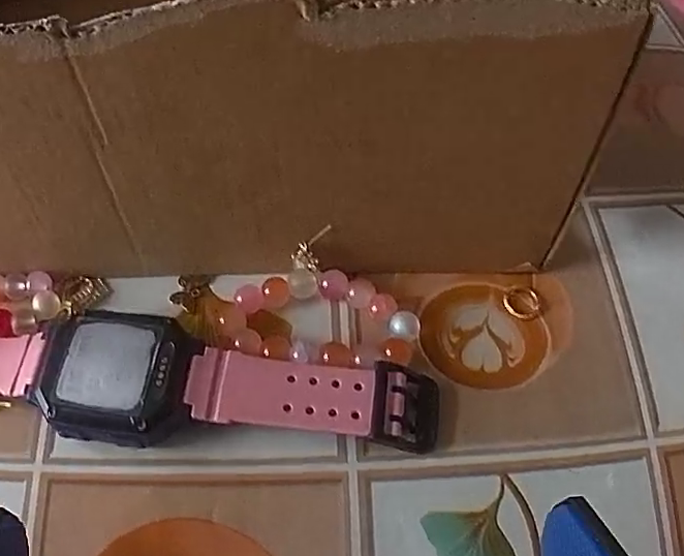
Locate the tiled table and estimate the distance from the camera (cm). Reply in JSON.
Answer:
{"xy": [205, 480], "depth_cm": 17.8}

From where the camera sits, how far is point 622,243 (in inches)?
9.03

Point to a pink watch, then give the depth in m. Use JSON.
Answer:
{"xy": [141, 376], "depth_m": 0.181}

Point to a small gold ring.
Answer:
(524, 303)

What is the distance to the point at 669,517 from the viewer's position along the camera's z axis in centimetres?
17.2

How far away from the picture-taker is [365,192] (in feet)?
0.602

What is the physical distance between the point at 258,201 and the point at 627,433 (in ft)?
0.452

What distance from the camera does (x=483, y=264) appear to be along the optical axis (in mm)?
217

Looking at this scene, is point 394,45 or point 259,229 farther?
point 259,229

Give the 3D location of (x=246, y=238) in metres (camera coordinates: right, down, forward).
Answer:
(-0.030, -0.013, 0.201)

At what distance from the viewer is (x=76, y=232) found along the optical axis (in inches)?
7.62

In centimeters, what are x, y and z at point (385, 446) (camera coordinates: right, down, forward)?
(1.4, 5.0, 18.6)

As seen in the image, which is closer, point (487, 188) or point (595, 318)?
point (487, 188)

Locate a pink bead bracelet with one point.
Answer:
(328, 319)

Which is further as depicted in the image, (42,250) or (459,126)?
(42,250)

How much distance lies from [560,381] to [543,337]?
1.7 cm

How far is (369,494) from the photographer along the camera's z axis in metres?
0.178

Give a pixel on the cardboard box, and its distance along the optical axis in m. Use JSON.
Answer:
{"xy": [182, 137], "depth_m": 0.162}

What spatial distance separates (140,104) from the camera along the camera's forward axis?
0.492ft

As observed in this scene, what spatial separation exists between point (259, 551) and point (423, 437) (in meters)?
0.058

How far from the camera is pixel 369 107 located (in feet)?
0.512

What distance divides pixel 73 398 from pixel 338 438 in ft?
0.266
